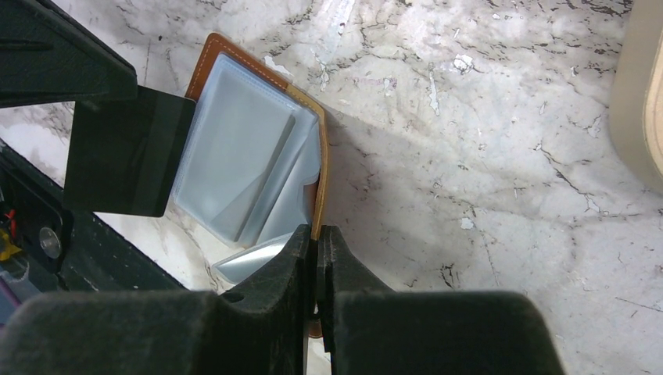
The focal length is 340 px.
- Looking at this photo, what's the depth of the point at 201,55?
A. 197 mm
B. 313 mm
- A
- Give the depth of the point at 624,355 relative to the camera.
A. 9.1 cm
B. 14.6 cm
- B
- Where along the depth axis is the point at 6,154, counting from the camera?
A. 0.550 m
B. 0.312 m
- B
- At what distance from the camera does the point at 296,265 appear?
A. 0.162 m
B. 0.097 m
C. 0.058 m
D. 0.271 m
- B
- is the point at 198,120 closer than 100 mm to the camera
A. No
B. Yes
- A
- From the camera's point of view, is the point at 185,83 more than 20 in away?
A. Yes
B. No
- B
